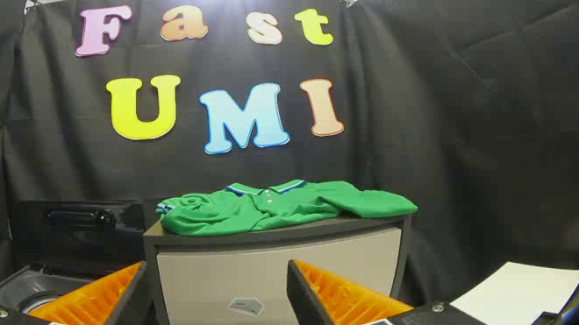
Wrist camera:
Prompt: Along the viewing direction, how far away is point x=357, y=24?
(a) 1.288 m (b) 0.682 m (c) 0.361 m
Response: a

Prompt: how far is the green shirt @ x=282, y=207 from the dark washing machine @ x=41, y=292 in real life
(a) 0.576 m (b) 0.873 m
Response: a

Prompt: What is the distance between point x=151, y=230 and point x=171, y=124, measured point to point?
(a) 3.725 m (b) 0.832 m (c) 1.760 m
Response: b

